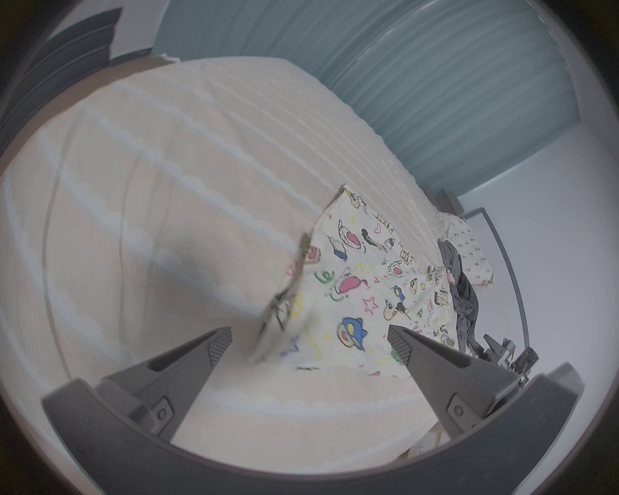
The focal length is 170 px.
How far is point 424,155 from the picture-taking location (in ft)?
3.883

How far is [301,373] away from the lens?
129 millimetres

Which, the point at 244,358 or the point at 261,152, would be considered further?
the point at 261,152

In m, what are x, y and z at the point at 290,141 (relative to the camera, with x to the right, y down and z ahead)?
(-0.033, -0.192, 0.270)

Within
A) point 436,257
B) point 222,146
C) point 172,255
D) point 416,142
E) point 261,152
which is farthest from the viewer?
point 416,142

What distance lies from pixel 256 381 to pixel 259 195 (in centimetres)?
18.4

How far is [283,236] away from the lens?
184 mm

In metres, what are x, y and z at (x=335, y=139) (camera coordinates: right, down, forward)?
(0.074, -0.297, 0.408)

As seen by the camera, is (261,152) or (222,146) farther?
(261,152)

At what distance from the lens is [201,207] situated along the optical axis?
0.138m

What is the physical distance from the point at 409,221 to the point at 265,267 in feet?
1.820

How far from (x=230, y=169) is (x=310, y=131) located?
259 millimetres

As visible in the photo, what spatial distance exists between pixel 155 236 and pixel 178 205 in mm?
35

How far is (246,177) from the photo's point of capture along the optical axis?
0.600 feet

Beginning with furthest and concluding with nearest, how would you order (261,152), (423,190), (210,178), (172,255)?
(423,190), (261,152), (210,178), (172,255)

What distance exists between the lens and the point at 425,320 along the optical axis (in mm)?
325

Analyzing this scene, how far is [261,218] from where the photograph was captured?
6.90 inches

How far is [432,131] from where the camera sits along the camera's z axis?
38.77 inches

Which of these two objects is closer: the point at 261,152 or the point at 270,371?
the point at 270,371

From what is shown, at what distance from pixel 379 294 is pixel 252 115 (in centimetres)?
36.5

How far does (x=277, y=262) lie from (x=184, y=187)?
0.119 m

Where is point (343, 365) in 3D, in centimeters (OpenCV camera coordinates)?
(3.8, 12.7, 15.5)

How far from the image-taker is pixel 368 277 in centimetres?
22.9
